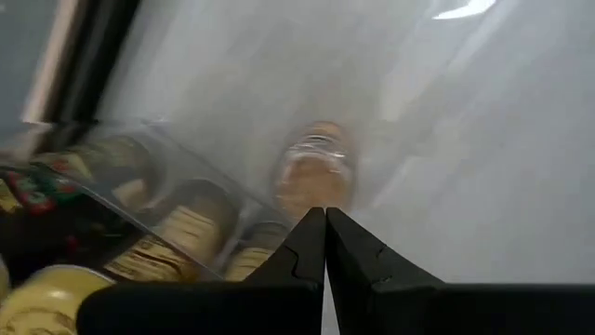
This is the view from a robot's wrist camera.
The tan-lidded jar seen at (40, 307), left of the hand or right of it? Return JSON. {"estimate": "left"}
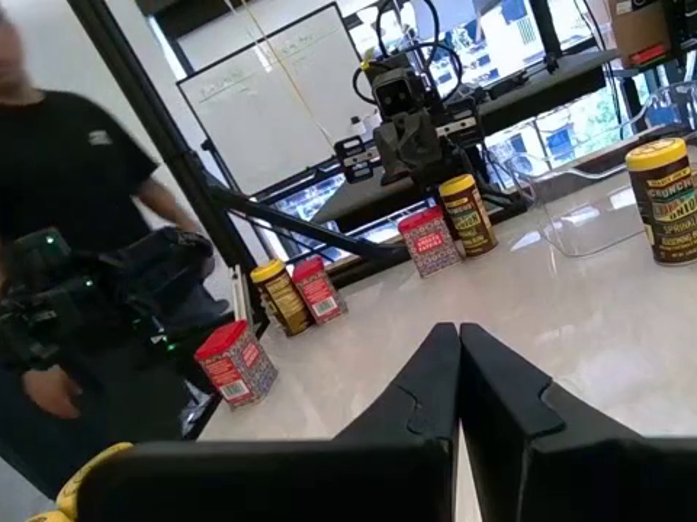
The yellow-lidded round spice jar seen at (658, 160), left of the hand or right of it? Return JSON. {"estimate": "right"}
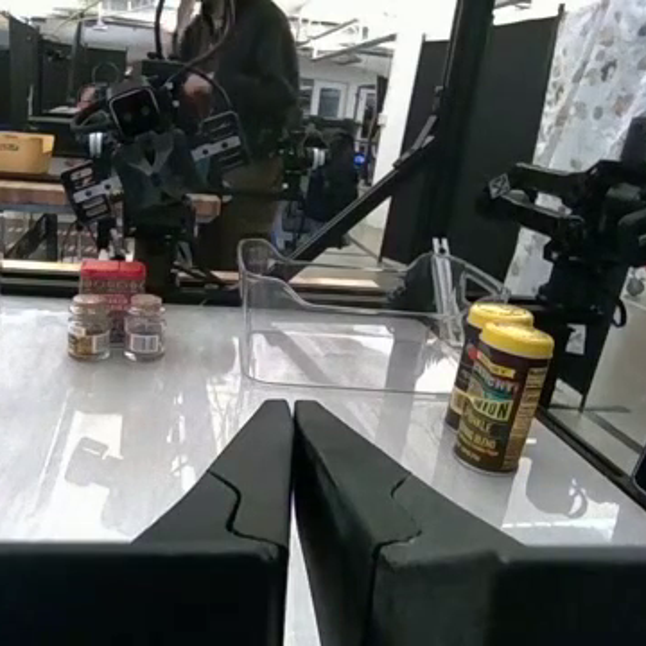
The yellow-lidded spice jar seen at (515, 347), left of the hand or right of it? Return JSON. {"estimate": "right"}
